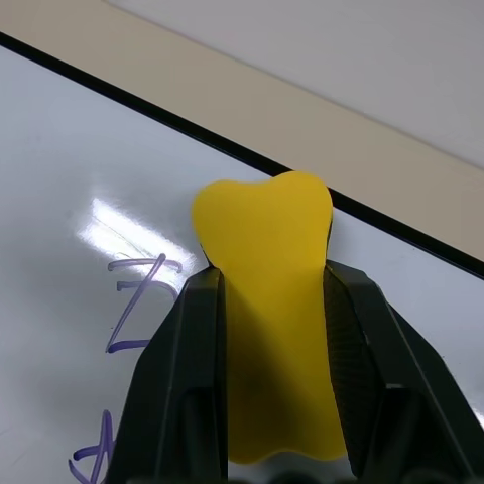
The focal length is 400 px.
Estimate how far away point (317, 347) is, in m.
0.093
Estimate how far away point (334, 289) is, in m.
0.087
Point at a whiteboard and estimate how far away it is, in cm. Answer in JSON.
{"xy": [46, 182], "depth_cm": 12.5}
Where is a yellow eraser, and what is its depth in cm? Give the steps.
Pixel: (263, 231)
Edge pixels: (260, 183), (274, 452)
Size in pixels = √((274 − 260)² + (452 − 183)²) = 269 px
Real size ≈ 6.5 cm
Depth = focal length × real size ÷ size in pixels = 400 × 6.5 ÷ 269 = 9.7 cm
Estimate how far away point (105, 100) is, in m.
0.132
